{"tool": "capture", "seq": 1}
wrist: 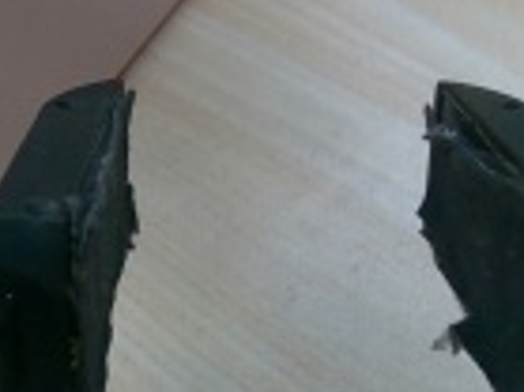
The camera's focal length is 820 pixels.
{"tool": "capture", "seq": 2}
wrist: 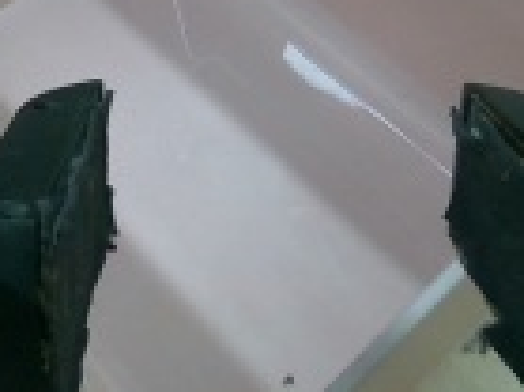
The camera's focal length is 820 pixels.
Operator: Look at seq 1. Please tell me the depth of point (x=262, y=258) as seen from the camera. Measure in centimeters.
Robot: 16.4
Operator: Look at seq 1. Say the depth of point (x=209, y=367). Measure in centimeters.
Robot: 15.5
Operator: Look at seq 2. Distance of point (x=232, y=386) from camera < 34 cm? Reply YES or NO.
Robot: YES.
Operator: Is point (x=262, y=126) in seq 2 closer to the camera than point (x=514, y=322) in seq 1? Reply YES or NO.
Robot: NO.
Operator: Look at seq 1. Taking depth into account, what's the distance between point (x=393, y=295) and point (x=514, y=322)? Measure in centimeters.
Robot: 7.7
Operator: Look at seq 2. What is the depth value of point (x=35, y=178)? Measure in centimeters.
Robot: 7.7
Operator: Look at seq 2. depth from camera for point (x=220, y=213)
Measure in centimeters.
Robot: 27.3
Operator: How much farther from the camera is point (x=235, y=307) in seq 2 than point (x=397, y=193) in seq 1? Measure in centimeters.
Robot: 9.0
